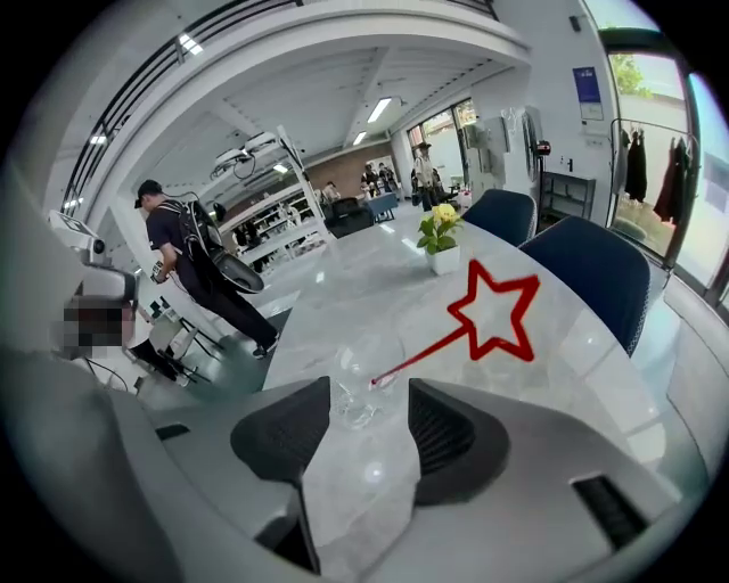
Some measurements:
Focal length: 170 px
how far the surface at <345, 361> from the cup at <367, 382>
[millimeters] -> 64
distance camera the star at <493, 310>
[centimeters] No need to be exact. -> 29
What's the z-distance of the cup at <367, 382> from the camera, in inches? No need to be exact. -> 10
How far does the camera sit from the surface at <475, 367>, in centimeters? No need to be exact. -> 23
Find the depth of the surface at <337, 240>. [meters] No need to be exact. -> 1.00
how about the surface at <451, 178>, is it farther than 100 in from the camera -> Yes
